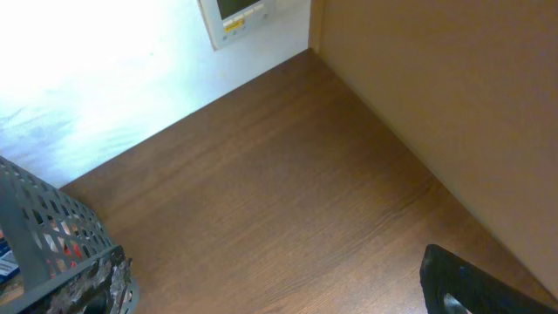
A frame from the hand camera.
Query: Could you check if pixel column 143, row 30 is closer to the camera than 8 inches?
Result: no
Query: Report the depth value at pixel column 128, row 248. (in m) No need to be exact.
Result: 0.51
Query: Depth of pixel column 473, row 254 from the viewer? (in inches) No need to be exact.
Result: 19
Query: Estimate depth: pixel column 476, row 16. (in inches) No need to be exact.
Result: 13
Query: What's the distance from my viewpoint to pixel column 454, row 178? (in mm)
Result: 508
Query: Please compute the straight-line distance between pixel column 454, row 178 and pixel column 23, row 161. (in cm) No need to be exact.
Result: 75
